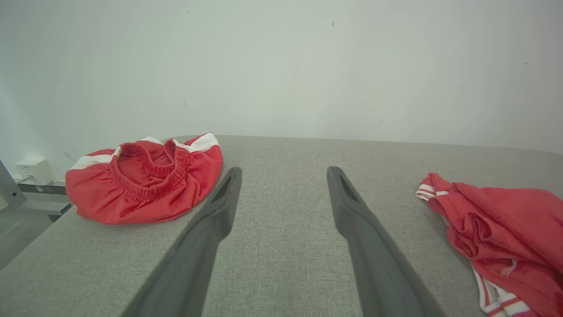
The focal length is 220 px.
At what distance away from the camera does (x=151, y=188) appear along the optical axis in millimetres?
247

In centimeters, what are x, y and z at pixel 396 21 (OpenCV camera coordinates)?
(28.7, -36.9, 51.8)

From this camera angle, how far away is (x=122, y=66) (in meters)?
0.569

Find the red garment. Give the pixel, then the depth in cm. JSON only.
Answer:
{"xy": [506, 229], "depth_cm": 21.4}

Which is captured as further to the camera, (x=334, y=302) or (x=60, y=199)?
(x=60, y=199)

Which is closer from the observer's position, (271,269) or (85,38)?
(271,269)

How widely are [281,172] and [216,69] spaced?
401 millimetres

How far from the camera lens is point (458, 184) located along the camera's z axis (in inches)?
10.62

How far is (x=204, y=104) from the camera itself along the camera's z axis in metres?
0.615

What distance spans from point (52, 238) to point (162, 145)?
179mm

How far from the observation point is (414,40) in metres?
0.535

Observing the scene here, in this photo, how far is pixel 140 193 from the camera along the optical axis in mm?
245

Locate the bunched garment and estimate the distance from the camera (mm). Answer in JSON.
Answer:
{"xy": [145, 178], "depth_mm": 279}

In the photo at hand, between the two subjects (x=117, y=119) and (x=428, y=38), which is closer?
(x=428, y=38)

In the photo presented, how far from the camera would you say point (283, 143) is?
0.443m

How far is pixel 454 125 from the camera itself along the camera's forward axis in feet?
2.078

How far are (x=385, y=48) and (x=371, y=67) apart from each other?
5.4cm

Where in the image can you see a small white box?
(33,169)

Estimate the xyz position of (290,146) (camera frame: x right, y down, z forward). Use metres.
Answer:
(0.018, -0.043, 0.430)

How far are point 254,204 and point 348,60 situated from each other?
484mm
